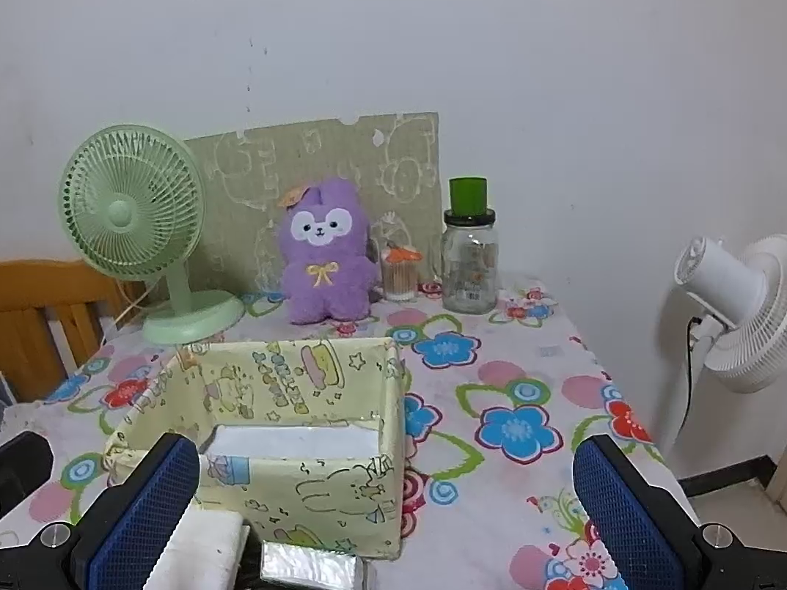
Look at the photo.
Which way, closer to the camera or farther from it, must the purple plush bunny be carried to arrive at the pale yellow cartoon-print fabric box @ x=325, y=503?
Closer
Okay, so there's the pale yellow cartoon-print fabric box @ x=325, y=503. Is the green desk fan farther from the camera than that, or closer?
Farther
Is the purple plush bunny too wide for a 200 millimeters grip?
No
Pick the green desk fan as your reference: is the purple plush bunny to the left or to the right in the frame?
Right
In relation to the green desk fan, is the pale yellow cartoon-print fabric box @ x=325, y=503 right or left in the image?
Right
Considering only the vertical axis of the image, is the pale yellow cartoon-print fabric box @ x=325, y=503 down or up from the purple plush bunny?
Down
